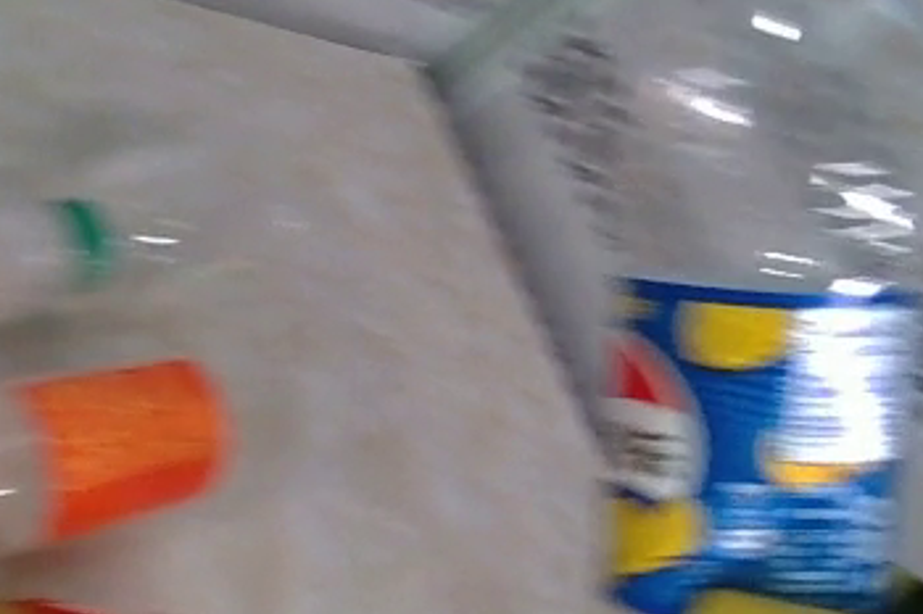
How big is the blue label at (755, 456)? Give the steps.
Real size: about 6.5 cm
Endpoints: (751, 589), (762, 294)
Apparent size = sqrt((762 - 751)^2 + (589 - 294)^2) = 295 px
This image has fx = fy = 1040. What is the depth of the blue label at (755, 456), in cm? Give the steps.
Distance from the camera = focal length * real size / apparent size = 1040 * 6.5 / 295 = 22.9 cm
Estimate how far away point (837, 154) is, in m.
0.215
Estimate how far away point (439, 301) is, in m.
0.646
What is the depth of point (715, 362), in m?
0.222
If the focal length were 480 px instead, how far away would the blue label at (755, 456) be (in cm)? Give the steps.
Distance from the camera = focal length * real size / apparent size = 480 * 6.5 / 295 = 10.6 cm
